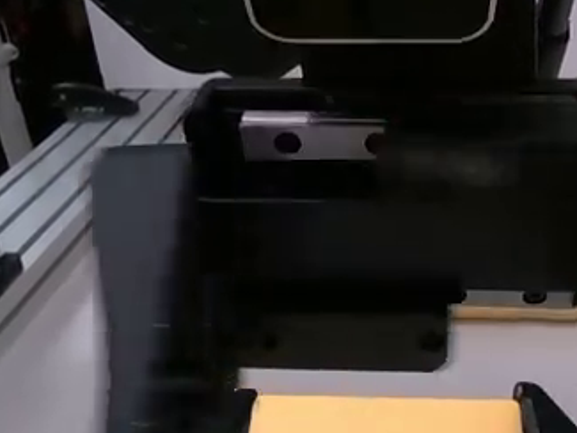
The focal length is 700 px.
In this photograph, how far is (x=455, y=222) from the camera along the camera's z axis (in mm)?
139

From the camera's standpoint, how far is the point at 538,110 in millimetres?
134

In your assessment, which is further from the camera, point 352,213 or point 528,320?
point 528,320

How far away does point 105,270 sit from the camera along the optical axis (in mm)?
120

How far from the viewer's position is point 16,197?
2.407 ft

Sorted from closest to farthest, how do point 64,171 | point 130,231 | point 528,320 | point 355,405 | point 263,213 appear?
point 355,405
point 130,231
point 263,213
point 528,320
point 64,171

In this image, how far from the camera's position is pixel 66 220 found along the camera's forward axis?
674 mm

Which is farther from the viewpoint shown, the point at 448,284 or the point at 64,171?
the point at 64,171

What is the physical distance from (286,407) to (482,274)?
0.073 meters

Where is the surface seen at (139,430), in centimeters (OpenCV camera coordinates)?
(-2.1, 3.0, 10.5)

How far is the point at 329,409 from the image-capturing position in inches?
3.29

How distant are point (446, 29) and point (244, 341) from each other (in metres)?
0.084

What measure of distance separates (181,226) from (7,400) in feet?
1.472

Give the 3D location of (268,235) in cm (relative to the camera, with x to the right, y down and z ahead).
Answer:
(-0.4, 0.4, 14.9)

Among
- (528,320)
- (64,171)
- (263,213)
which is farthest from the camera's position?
(64,171)

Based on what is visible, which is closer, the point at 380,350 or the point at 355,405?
the point at 355,405

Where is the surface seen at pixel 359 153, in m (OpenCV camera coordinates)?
(0.014, -0.013, 0.139)

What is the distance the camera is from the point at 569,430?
7.5cm

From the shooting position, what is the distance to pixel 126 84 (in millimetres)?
994

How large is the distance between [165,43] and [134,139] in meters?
0.634

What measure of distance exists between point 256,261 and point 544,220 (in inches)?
2.40

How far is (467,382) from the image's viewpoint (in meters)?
0.469

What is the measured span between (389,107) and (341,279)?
0.127 ft
